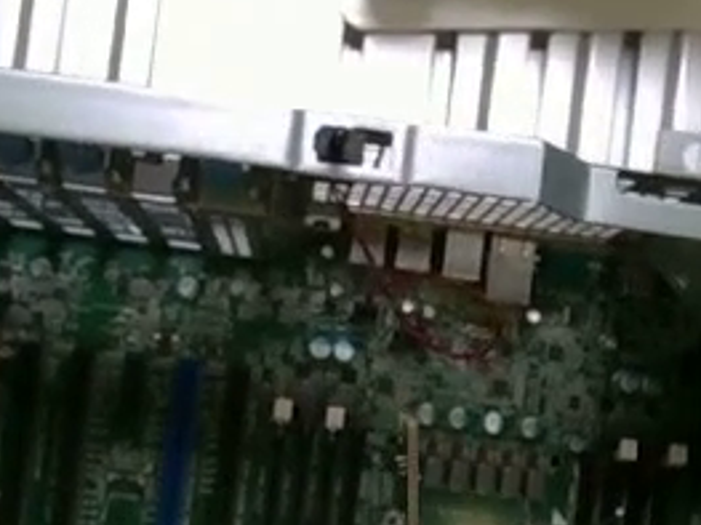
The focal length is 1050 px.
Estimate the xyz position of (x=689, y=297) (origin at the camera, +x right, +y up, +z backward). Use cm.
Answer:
(11.8, -1.3, -36.9)

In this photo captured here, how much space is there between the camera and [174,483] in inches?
15.97

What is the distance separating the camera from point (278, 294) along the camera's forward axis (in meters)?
0.423

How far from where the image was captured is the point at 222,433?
0.413 m

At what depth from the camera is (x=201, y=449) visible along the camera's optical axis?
0.412m

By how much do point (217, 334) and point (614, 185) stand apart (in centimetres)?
18.4

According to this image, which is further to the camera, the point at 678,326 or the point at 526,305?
the point at 678,326

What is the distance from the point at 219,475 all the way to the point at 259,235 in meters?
0.108

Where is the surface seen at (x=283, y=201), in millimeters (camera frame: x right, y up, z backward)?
(-23, 20, -360)

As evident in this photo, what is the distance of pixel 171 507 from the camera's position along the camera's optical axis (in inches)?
15.82

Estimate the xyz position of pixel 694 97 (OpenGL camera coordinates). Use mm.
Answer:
(149, 71, -465)

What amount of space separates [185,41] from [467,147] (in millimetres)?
211

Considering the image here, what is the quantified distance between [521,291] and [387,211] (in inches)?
2.32

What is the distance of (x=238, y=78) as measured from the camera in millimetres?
452

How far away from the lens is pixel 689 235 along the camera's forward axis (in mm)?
295

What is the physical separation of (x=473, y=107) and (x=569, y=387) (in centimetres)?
12.7

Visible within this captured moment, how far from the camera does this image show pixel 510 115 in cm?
46.0

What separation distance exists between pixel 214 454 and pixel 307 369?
50mm

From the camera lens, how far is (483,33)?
1.530ft
